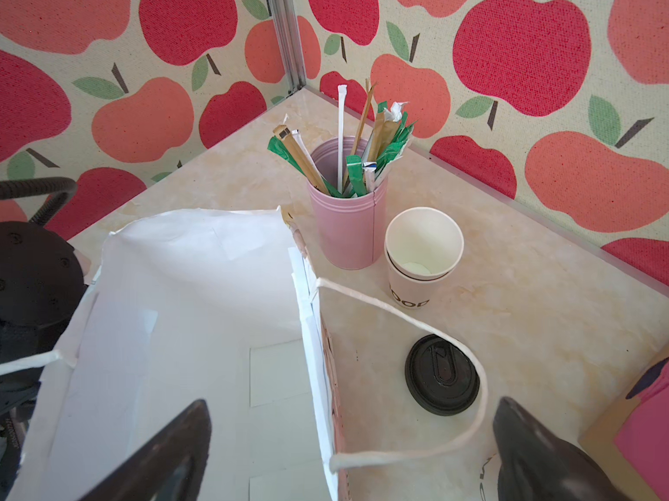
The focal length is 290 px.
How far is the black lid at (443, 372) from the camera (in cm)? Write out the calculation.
Actual span ≈ 7.8 cm
Edges: (416, 400), (463, 353)
Apparent span = √((463 − 416)² + (400 − 353)²) = 66 px
Distance = focal length × actual span ÷ apparent span = 290 × 7.8 ÷ 66 = 34.3 cm
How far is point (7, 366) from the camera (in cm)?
13.3
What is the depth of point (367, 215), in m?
0.361
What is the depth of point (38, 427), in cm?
13.3
